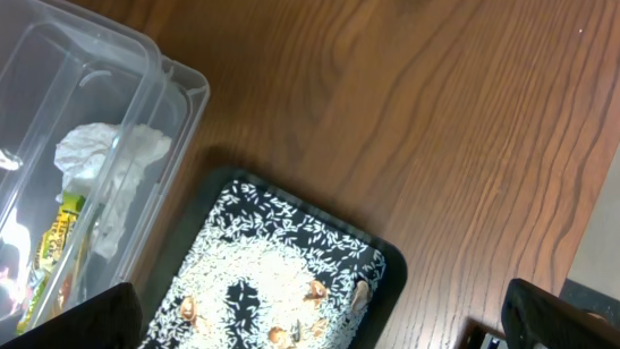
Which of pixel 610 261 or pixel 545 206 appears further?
pixel 610 261

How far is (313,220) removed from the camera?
13.19 inches

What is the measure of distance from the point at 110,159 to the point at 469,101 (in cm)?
31.6

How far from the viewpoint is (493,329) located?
12.91 inches

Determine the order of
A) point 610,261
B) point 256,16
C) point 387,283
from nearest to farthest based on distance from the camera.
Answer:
point 387,283, point 256,16, point 610,261

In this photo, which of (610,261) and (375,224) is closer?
(375,224)

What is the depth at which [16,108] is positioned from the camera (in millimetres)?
320

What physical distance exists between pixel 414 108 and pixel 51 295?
1.109ft

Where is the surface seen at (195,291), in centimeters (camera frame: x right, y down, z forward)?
(-10.2, 10.5, 32.8)

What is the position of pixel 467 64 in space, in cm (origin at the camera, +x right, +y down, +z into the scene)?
(15.3, -10.7, 35.5)

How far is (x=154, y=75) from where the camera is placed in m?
0.263

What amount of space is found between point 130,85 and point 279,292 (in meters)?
0.238

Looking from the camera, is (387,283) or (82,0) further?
(82,0)

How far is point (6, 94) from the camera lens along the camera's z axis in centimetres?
30.2

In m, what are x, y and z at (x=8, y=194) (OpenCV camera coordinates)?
(-0.279, 0.018, 0.340)

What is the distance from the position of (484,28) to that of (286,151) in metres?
0.229

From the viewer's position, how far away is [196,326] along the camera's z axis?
32.5 centimetres

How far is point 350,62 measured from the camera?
1.165 ft

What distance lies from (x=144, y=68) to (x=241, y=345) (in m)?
0.256

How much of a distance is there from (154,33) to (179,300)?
0.255 metres

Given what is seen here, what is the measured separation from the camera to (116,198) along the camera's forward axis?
0.997 ft

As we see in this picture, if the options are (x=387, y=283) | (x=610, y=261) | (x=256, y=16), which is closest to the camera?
(x=387, y=283)

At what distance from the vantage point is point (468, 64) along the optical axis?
1.164 feet
